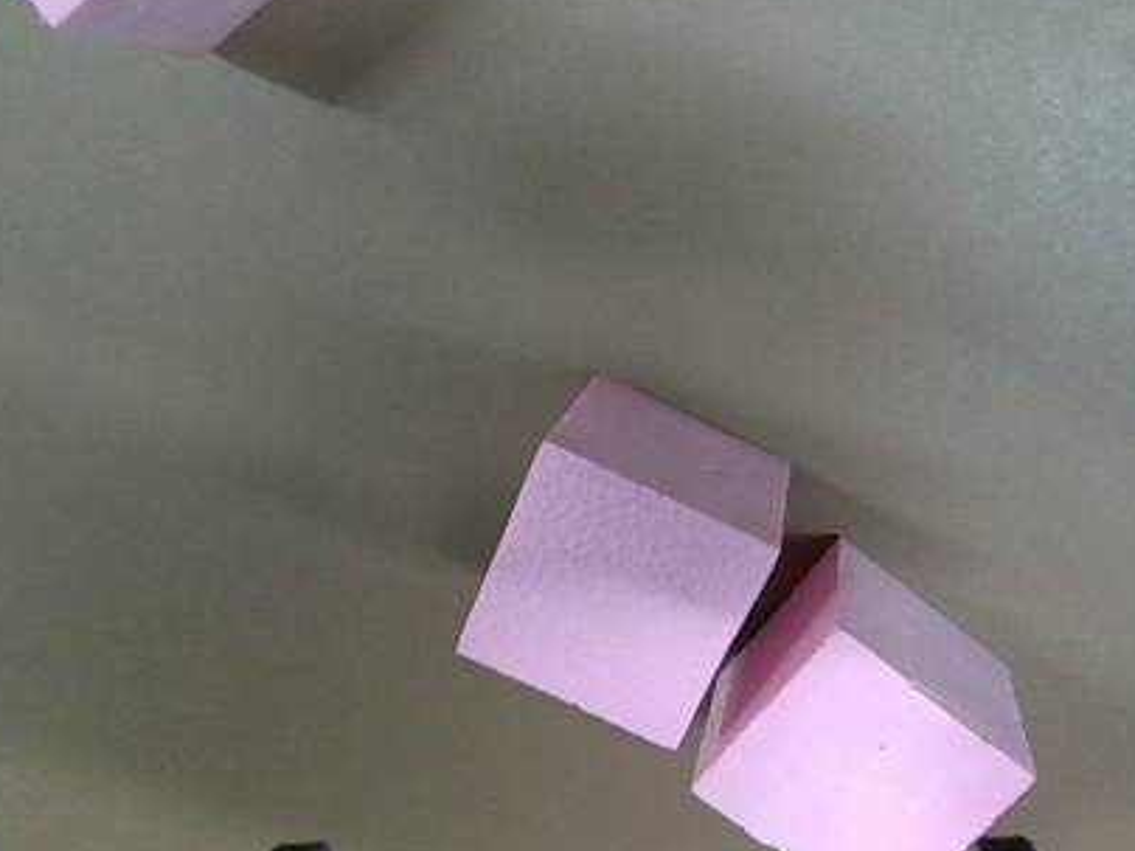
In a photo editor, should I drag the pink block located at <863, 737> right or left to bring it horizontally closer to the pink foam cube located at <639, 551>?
left
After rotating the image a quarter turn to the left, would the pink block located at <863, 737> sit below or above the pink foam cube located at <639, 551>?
above
